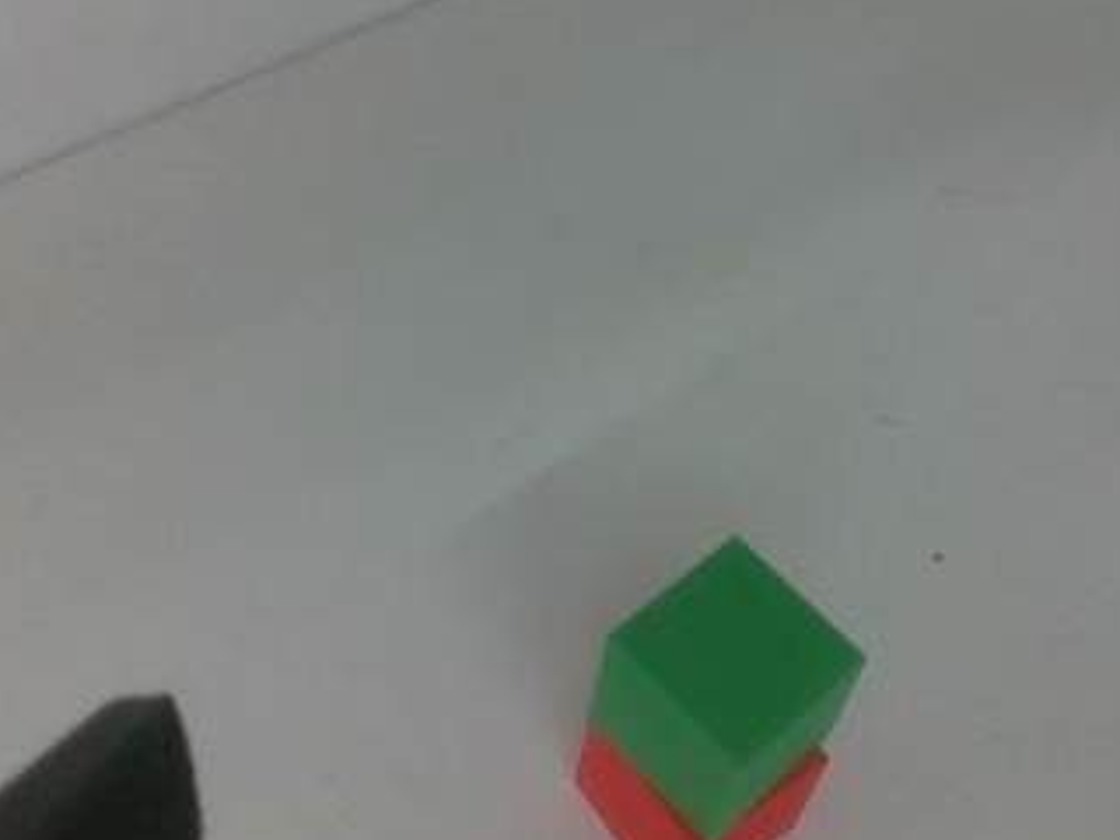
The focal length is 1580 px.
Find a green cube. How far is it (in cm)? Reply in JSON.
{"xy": [726, 673], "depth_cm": 40.1}
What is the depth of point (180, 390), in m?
0.574
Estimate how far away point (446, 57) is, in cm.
70.0
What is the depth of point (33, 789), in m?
0.101
